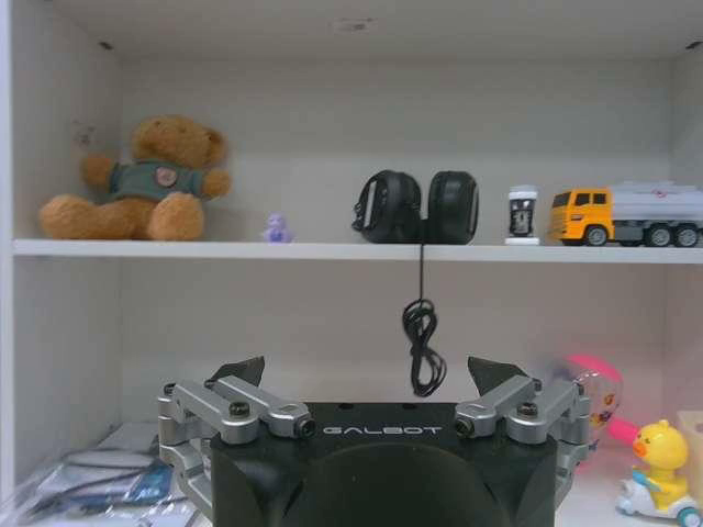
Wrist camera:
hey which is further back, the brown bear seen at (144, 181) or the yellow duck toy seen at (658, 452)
The brown bear

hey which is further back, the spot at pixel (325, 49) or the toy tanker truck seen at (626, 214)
The spot at pixel (325, 49)

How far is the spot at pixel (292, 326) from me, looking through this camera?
Approximately 76.8 centimetres

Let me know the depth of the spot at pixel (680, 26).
Approximately 62.7 centimetres

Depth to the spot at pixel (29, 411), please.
Approximately 56.0 centimetres

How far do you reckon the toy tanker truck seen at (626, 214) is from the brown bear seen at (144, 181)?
Approximately 69.9 centimetres

